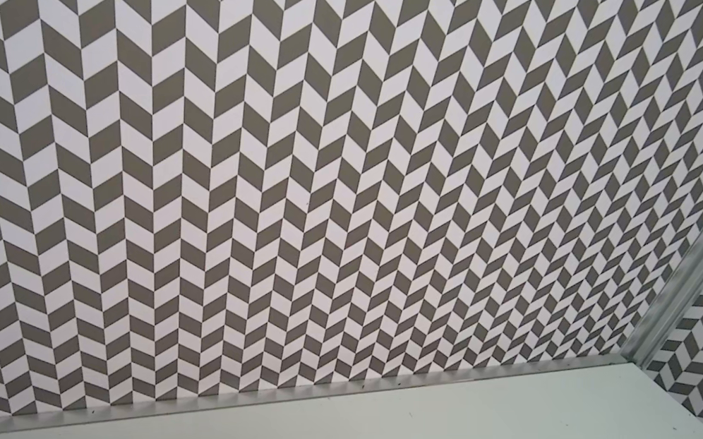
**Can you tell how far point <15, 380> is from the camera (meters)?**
0.399 m.

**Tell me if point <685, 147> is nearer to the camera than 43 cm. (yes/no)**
No.

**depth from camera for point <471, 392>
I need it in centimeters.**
64.7 cm.

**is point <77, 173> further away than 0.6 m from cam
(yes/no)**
No.

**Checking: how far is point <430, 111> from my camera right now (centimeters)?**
48.0 cm.

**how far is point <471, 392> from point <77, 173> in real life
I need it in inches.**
21.1 in.

